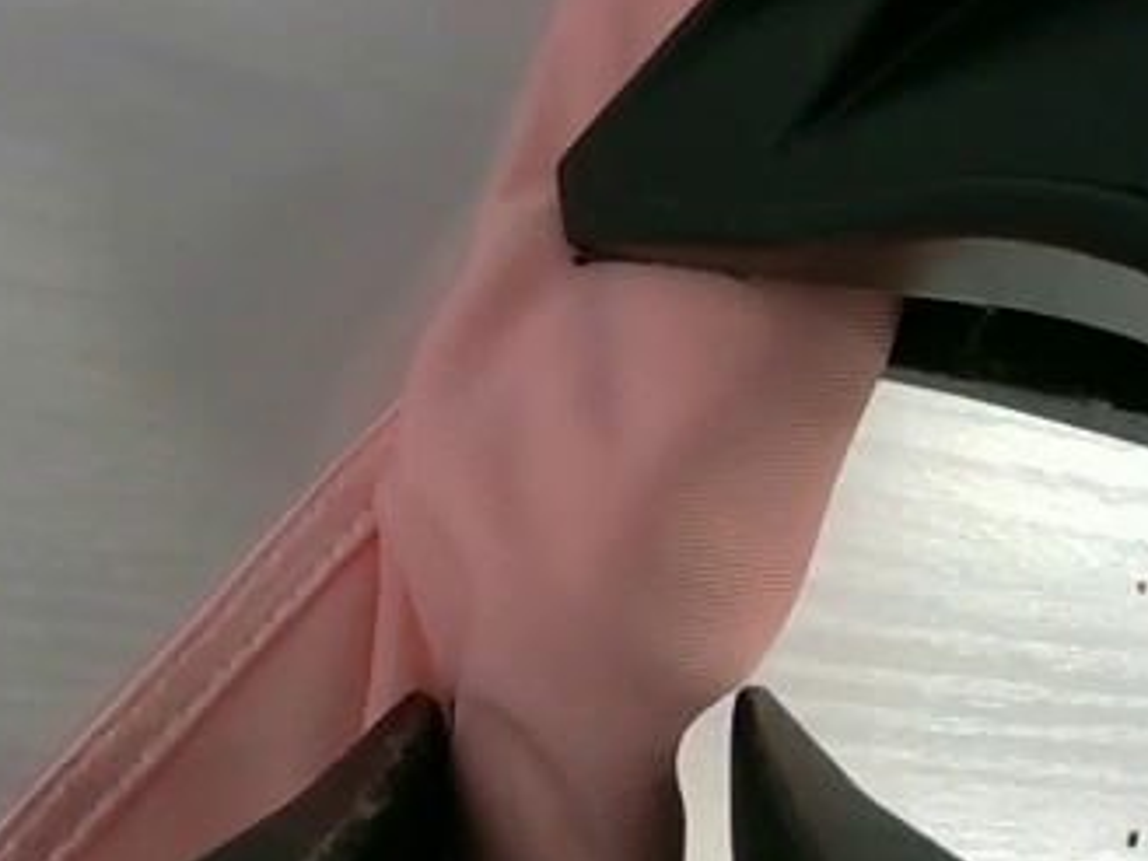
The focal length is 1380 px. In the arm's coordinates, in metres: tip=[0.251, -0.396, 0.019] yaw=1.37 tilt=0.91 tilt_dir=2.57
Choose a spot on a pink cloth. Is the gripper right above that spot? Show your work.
Pink cloth: pixel (561, 547)
Where the gripper would land: (571, 716)
Offset right in the picture ≈ -0.008 m
Offset up in the picture ≈ 0.020 m
Picture right, in the arm's axes = (cos(yaw), sin(yaw)) = (cos(1.37), sin(1.37)) = (0.199, 0.980)
Picture up, in the arm's axes = (-sin(yaw), cos(yaw)) = (-0.980, 0.199)
Move = offset right * picture right + offset up * picture up = -0.008 * (0.199, 0.980) + 0.020 * (-0.980, 0.199) = (-0.021, -0.004) m
Goal = tip + move = (0.251, -0.396) + (-0.021, -0.004) = (0.230, -0.400) m
Length of the move = sqrt((-0.021)^2 + (-0.004)^2) = 0.021 m
Lined up (within 0.02 m)? 0.021 >= 0.02, so no
